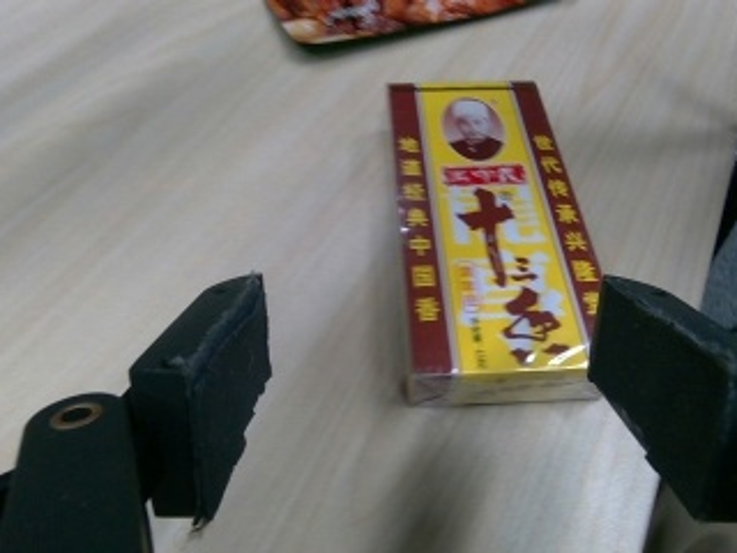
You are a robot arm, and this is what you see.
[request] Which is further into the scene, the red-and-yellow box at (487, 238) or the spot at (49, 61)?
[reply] The spot at (49, 61).
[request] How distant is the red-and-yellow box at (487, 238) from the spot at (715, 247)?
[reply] 10.3 centimetres.
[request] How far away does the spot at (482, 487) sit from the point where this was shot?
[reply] 13.4 centimetres.
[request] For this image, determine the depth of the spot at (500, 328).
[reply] 13.3 centimetres.
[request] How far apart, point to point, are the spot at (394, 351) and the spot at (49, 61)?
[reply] 21.4 centimetres.
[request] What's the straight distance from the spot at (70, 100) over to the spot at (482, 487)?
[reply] 22.6 centimetres.
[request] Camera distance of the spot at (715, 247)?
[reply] 18.5 centimetres.
